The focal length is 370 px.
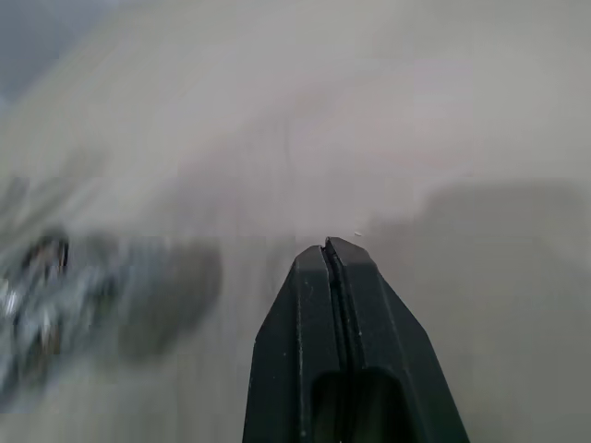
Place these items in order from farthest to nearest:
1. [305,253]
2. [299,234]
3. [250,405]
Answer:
[299,234] > [305,253] > [250,405]

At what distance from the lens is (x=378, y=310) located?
0.217ft

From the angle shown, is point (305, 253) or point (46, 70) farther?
point (46, 70)

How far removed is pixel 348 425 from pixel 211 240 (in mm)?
150

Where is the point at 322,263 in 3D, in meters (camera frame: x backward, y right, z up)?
(-0.080, 0.007, -0.009)

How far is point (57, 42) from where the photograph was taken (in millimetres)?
953

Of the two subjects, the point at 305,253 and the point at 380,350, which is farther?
the point at 305,253

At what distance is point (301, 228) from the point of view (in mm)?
177

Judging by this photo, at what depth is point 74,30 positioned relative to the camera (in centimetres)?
95.7

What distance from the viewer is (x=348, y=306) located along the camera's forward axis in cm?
6.8

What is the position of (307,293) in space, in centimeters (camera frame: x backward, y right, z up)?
(-7.1, 0.3, -1.4)

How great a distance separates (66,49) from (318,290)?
3.871 feet

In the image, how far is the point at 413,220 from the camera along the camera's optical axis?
0.149m

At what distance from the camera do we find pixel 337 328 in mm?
67

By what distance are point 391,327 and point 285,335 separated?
0.061 feet

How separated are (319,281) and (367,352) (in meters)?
0.019

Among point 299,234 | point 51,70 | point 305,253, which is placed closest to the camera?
point 305,253

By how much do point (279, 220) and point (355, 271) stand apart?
0.373 feet

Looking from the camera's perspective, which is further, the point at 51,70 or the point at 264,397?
the point at 51,70

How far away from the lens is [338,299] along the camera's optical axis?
2.86 inches

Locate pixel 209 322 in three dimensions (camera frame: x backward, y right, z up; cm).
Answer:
(-16.7, -3.8, -4.6)

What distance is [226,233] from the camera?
19.9 centimetres

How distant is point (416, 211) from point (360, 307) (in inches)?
3.75
